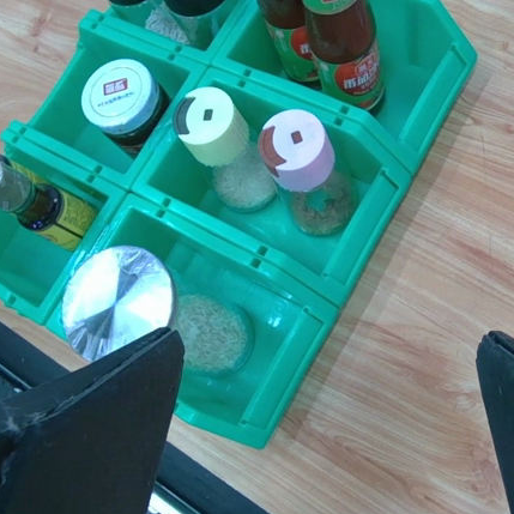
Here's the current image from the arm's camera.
end effector tip to the pink plastic cap at (x=296, y=152) distance: 222 mm
the jar at (x=126, y=101) distance from fingertips: 332 mm
